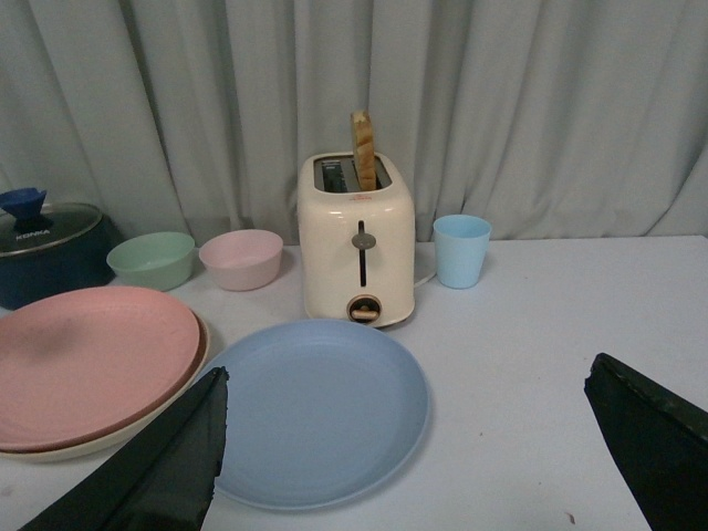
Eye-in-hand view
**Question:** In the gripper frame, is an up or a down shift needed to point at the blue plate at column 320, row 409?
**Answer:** Down.

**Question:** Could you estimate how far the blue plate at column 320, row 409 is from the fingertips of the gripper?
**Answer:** ~34.6 centimeters.

